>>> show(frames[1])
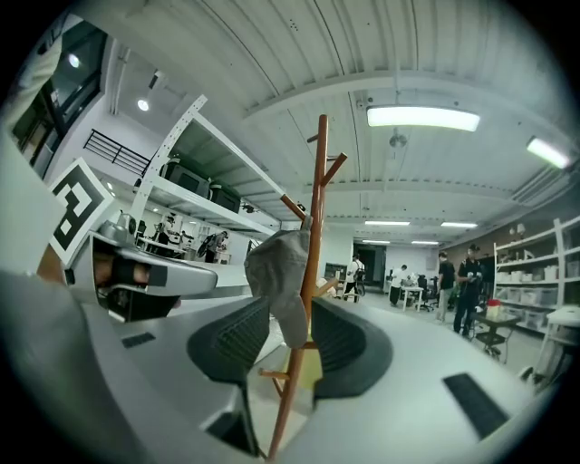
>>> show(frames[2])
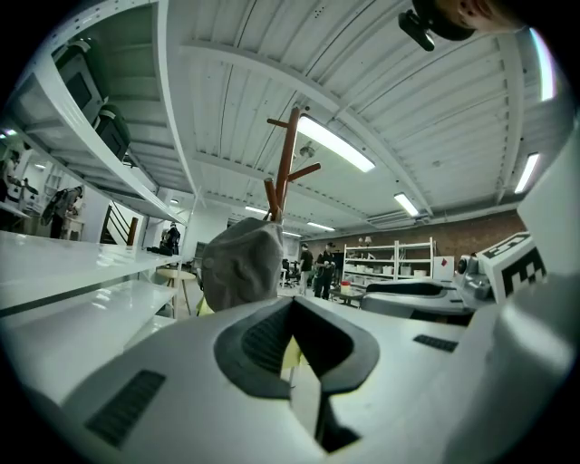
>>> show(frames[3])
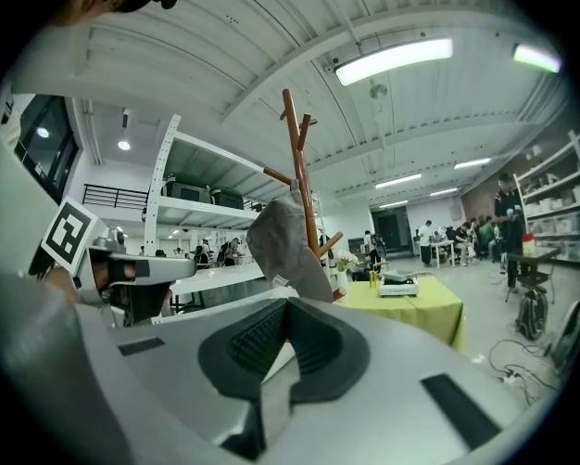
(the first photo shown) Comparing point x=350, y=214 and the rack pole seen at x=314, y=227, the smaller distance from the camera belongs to the rack pole seen at x=314, y=227.
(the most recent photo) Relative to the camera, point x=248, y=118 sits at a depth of 1.4 meters.
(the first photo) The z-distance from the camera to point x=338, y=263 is 4.7 meters.
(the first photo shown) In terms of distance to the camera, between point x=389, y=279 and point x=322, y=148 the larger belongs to point x=389, y=279.
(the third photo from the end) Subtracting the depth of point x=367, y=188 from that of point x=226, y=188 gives -1.4 meters.
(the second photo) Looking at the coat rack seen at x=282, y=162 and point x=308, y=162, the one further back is point x=308, y=162.
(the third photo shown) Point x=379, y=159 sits 2.5 meters from the camera.
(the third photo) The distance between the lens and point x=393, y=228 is 4.5 meters.
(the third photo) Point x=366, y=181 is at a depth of 3.5 meters.
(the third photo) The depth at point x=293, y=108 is 0.3 meters.
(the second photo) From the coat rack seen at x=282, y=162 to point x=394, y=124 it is 1.9 meters.
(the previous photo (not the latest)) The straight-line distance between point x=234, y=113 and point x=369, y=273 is 4.8 meters.
